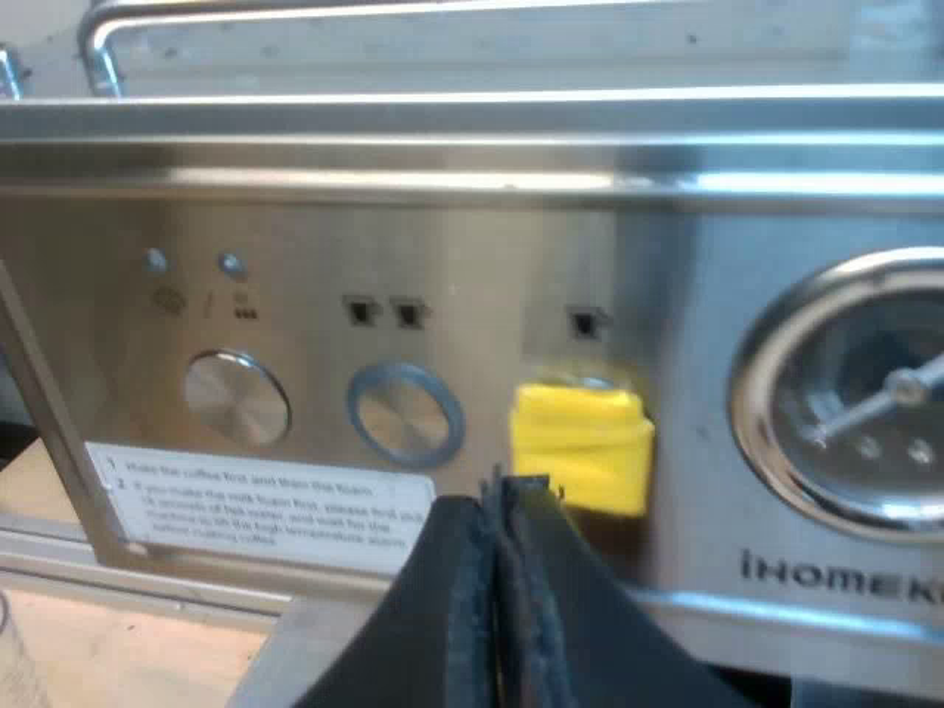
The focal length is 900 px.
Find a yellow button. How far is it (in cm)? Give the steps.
Position in the image: (580, 443)
Opposite edges: (510, 443), (652, 456)
Apparent size = √((652 − 510)² + (456 − 443)²) = 143 px
Actual size ≈ 2.1 cm
Distance from the camera = focal length × actual size / apparent size = 900 × 2.1 / 143 = 13.2 cm
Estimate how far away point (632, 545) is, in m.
0.146
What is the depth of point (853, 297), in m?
0.115
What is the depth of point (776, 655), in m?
0.148
